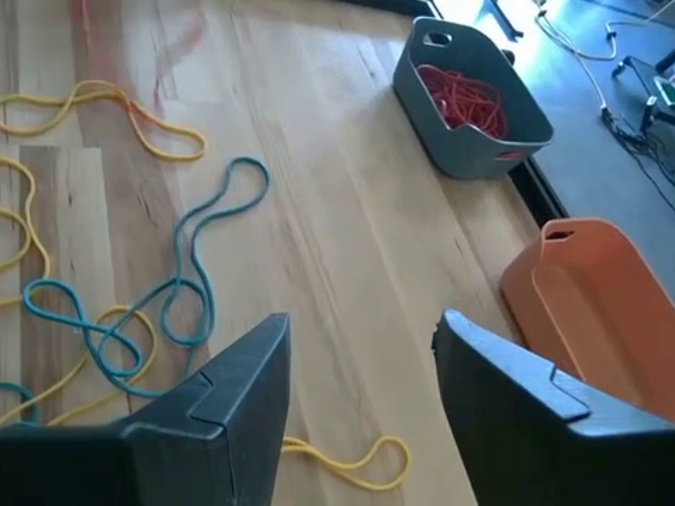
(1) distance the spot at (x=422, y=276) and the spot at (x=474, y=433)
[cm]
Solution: 25.9
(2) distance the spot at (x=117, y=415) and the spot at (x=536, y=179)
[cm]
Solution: 39.3
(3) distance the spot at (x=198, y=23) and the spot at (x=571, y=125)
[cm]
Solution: 258.4
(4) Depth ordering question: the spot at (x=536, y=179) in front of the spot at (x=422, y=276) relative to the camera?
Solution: No
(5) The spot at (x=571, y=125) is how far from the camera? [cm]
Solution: 250.5
